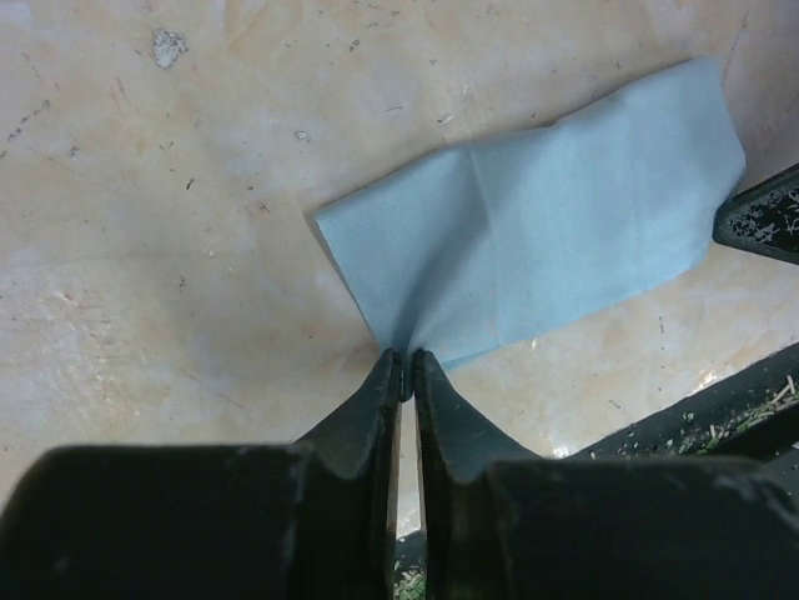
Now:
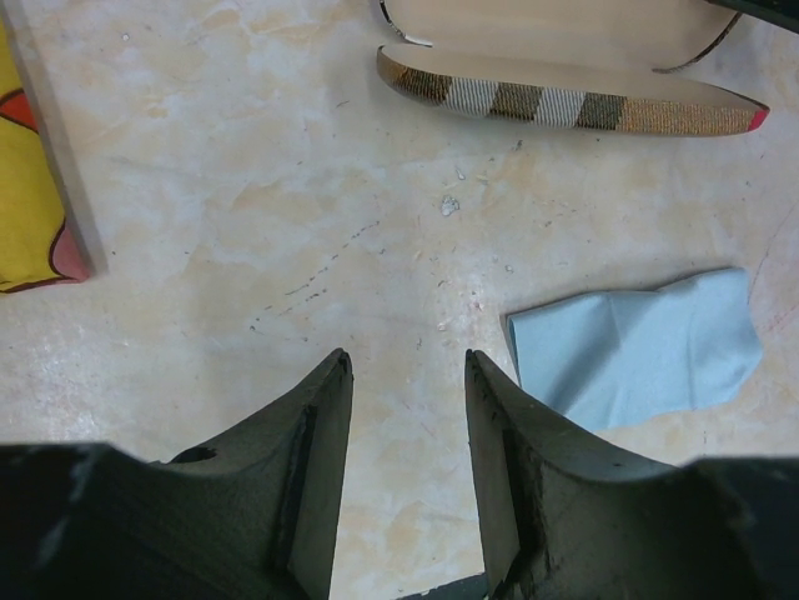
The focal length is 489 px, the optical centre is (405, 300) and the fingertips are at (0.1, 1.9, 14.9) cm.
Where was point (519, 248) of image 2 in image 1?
[312, 97]
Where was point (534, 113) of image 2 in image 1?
out of view
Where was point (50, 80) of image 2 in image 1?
out of view
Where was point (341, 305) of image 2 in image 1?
[32, 252]
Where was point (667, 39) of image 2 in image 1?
out of view
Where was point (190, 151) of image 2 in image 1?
out of view
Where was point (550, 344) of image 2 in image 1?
[389, 242]
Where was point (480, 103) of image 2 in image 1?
out of view
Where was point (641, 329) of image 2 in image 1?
[525, 192]
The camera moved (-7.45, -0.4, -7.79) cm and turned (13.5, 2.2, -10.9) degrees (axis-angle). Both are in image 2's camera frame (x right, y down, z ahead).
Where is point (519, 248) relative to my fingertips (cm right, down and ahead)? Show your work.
Same point in image 1: (312, 97)
Lens distortion: small
With the camera's turn undone = (312, 97) rotated by (-13.5, -2.2, 10.9) degrees = (327, 206)
Disparity in x = 327 - 519 = -192 px
Pixels from centre = 327 - 405 = -78 px
Depth = (focal length · move right - pixels from centre · move ahead) / disparity = (489 · (-7.45) - (-78) · (-7.79)) / (-192) = (-3643.05 - 607.62) / (-192) = -4250.67 / (-192) = 22.1 cm
Right of the camera = (x - centre x) · depth / focal length = (519 - 405) · 22.1 / 489 = 5.2 cm
Down from the camera = (y - centre y) · depth / focal length = (248 - 300) · 22.1 / 489 = -2.4 cm
From the fingertips = (right, down, depth) - fingertips = (5.2, -2.4, 22.1) - (0.1, 1.9, 14.9) = (5.1, -4.3, 7.2) cm
Would the fingertips close on that exact spot? no
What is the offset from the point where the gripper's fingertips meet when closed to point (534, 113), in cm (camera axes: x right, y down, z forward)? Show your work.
Same point in image 1: out of view, so can't triangulate
Depth ≈ 16.7 cm
Right of the camera = (x - centre x) · depth / focal length = (534 - 405) · 16.7 / 489 = 4.4 cm
Down from the camera = (y - centre y) · depth / focal length = (113 - 300) · 16.7 / 489 = -6.4 cm
From the fingertips = (right, down, depth) - fingertips = (4.4, -6.4, 16.7) - (0.1, 1.9, 14.9) = (4.3, -8.3, 1.8) cm
Would the fingertips close on that exact spot? no
